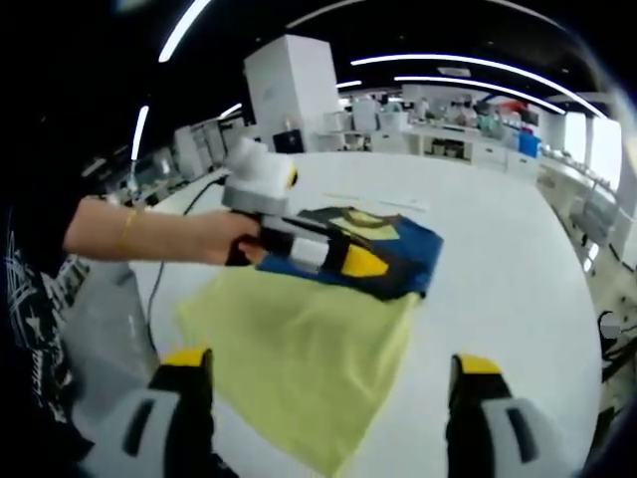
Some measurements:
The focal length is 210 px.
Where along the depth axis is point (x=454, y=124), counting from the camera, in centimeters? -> Maybe 385.2 centimeters.
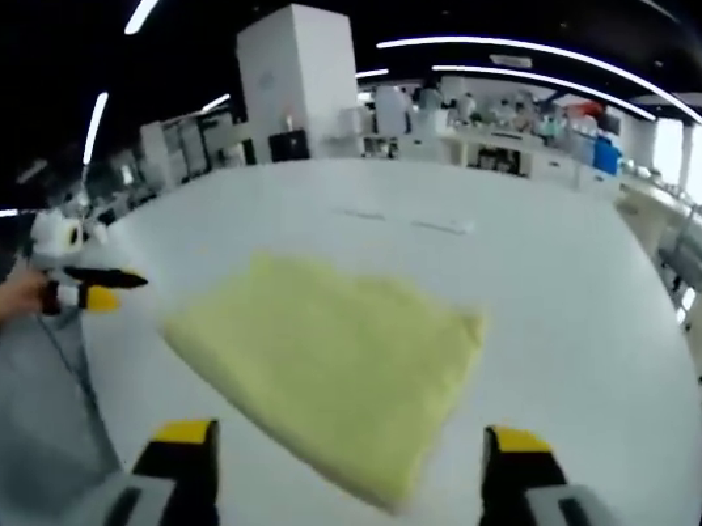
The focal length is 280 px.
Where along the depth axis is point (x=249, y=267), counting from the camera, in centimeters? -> Maybe 42.8 centimeters.
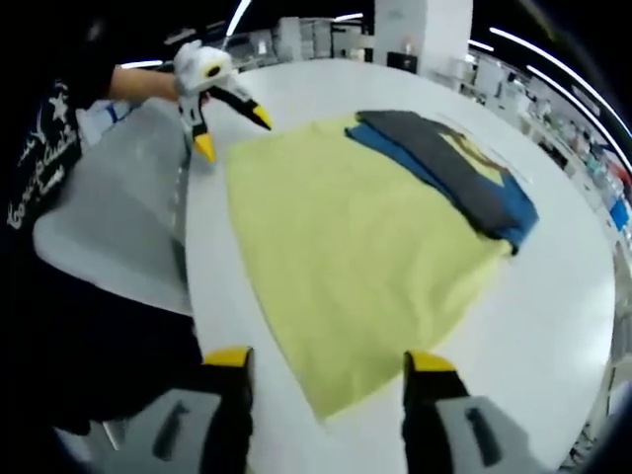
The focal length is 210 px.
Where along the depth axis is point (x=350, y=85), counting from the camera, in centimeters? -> Maybe 50.1 centimeters.
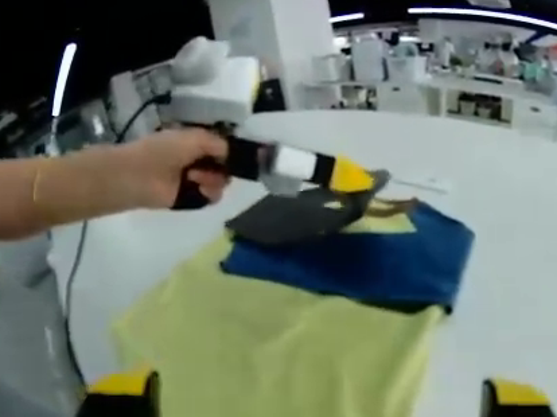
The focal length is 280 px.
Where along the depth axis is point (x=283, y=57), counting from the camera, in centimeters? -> Maybe 255.4 centimeters.
